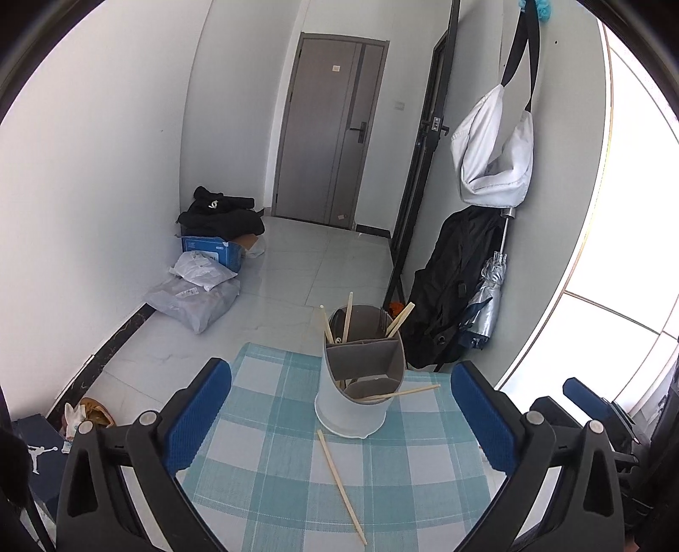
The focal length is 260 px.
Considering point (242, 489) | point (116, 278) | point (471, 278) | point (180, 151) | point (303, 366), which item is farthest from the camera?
point (180, 151)

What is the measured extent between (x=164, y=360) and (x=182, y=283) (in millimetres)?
405

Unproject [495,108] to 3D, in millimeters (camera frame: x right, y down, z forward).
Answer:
(345, -400, 397)

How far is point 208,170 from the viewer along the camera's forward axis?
52.86 inches

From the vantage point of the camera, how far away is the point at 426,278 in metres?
0.61

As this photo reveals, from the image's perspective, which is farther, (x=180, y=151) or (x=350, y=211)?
(x=350, y=211)

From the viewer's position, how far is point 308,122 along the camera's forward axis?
2.11 metres

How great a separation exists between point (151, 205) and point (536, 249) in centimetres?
136.0

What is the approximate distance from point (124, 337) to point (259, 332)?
644 mm

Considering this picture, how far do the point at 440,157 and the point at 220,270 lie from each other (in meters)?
1.21

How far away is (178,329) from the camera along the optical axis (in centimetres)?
101.4

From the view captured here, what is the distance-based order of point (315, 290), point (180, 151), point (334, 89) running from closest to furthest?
point (180, 151), point (315, 290), point (334, 89)

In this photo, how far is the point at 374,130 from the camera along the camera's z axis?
2096 mm

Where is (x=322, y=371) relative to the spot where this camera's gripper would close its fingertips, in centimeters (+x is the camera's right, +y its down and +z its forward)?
(-2.1, 7.2, 20.3)

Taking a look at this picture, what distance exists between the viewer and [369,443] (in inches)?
13.81

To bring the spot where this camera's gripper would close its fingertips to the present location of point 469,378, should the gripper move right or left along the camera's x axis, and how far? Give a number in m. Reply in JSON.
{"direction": "right", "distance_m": 0.051}

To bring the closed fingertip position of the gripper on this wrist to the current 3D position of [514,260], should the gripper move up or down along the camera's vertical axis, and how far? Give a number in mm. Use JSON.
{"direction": "up", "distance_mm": 103}

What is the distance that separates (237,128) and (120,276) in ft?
4.26

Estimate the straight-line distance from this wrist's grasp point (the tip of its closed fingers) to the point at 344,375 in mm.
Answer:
241

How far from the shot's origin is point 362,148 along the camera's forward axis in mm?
2200

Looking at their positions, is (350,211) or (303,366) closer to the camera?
(303,366)

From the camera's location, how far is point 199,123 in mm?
1067

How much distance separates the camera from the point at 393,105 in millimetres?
1941

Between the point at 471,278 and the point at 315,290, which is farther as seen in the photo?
the point at 315,290

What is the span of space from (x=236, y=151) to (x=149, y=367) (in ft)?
5.02

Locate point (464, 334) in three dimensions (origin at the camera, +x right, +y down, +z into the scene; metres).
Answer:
(0.293, 0.103, 0.555)

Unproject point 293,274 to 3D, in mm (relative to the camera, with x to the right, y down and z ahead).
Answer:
(-285, -94, 1629)
